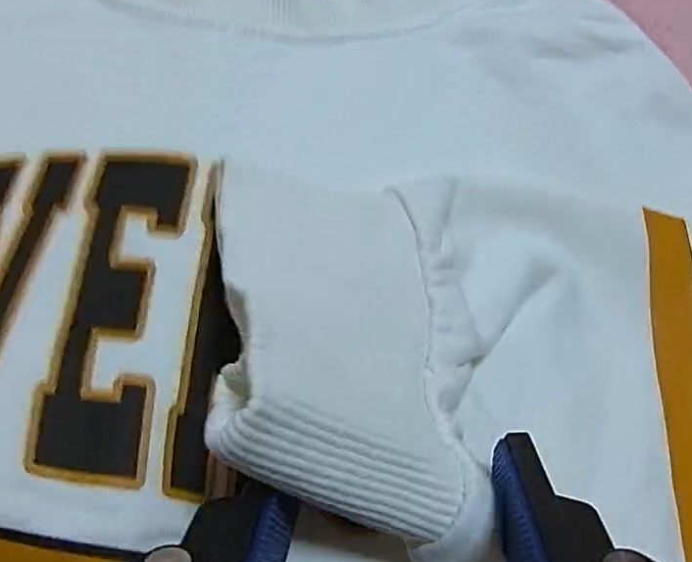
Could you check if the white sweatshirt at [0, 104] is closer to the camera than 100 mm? no
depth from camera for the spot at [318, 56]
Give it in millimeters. The spot at [318, 56] sits about 185 mm away.
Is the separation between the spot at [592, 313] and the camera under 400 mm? yes
